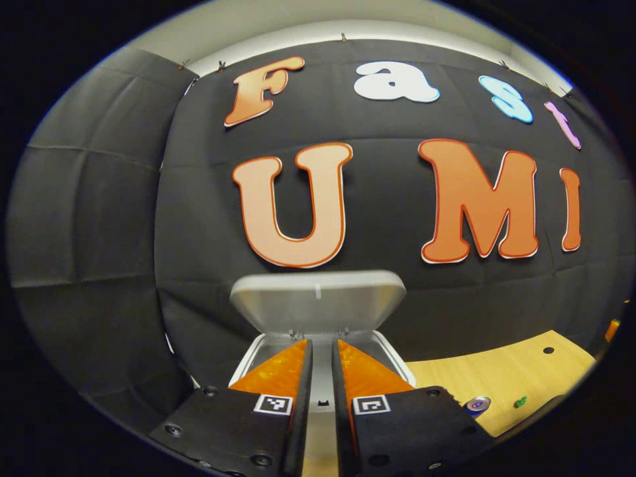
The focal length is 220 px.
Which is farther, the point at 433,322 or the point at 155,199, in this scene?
the point at 155,199

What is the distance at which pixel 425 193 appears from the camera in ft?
1.438

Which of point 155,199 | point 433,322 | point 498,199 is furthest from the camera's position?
point 155,199

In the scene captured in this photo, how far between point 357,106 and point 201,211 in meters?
0.560

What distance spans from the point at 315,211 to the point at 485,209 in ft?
1.422

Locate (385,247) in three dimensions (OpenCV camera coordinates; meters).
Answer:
(0.157, 0.023, 0.475)

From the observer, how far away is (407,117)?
0.427m

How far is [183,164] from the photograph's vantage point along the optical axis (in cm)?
56.4

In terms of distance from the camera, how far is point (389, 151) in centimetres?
44.7

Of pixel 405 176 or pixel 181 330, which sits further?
pixel 181 330

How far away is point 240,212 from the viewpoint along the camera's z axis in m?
0.579

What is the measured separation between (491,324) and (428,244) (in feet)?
1.261

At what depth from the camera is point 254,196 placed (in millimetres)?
550

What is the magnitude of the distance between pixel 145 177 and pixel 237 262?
471 millimetres

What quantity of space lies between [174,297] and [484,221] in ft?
3.027

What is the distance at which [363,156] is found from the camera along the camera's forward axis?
46.4cm

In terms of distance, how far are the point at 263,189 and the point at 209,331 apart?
0.534 meters

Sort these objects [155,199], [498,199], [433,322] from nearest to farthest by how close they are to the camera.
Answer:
[498,199]
[433,322]
[155,199]

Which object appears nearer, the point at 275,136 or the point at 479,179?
the point at 479,179

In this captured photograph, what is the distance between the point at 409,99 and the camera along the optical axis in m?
0.420

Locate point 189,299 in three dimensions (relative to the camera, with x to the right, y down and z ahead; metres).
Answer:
(-0.403, 0.214, 0.553)

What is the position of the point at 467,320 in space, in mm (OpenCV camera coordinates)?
(421, 261, 447)

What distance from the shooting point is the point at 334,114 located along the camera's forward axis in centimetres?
48.6
